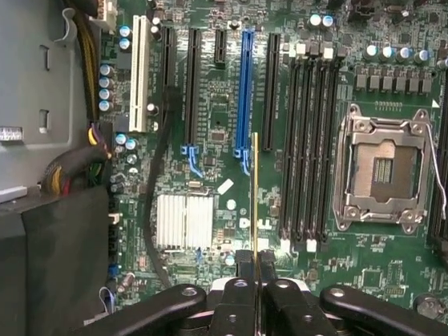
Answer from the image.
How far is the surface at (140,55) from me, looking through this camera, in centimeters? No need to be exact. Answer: about 23 centimeters
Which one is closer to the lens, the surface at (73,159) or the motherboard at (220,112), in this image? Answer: the surface at (73,159)
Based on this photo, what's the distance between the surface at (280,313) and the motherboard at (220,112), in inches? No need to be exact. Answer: about 7 inches
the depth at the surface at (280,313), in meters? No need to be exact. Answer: about 0.09 meters
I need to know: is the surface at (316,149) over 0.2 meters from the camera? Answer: yes
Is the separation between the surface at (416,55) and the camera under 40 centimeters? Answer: yes
